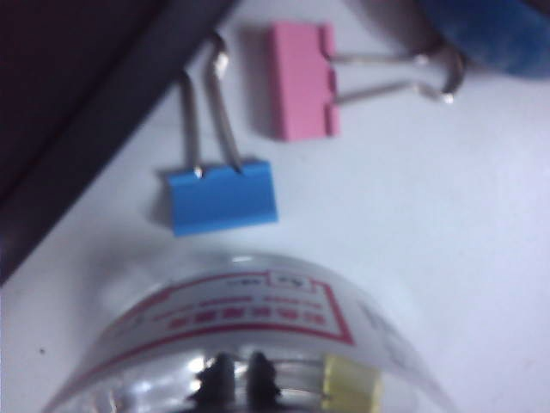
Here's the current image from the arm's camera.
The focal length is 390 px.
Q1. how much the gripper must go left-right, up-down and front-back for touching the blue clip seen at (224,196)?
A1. left by 0.2 inches; up by 1.5 inches; forward by 0.7 inches

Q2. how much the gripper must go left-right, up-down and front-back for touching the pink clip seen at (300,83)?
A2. right by 0.5 inches; up by 2.4 inches; forward by 1.0 inches

